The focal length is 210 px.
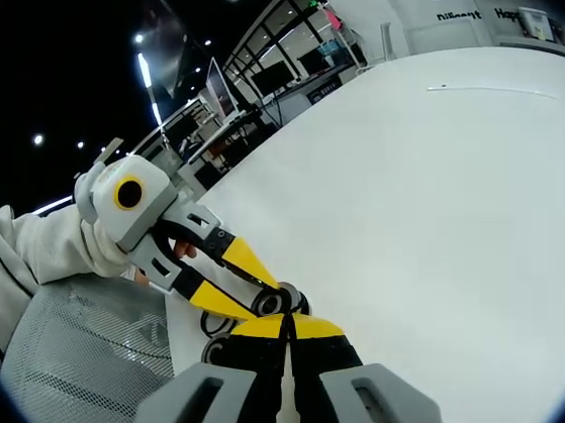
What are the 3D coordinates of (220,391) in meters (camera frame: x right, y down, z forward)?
(-0.017, 0.051, 0.043)

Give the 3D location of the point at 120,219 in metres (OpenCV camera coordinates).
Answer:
(-0.116, 0.005, 0.122)

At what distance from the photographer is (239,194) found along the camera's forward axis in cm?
40.2

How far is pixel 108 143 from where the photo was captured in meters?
3.455

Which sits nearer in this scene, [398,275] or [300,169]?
[398,275]

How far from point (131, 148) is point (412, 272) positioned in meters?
6.043

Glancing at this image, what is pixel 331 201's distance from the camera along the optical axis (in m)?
0.218

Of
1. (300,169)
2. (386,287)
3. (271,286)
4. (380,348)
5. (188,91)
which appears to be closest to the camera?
(380,348)

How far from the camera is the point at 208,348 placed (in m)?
0.129

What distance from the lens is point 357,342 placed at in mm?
100

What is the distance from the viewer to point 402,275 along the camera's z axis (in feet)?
0.378

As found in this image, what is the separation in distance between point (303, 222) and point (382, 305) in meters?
0.123

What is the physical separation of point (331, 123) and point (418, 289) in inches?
15.64

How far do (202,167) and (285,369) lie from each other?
4.021 m

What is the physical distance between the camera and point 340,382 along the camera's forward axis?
46 mm

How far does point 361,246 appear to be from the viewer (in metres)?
0.153

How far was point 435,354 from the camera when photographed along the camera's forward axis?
6.8cm

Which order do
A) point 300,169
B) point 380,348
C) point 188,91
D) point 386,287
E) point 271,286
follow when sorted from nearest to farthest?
1. point 380,348
2. point 386,287
3. point 271,286
4. point 300,169
5. point 188,91

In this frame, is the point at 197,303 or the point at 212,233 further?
the point at 212,233

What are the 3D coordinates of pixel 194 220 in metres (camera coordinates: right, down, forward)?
(-0.073, 0.007, 0.167)

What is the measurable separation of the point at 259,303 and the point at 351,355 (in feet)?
0.292

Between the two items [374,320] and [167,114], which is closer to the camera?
[374,320]

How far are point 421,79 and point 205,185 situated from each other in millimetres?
3921
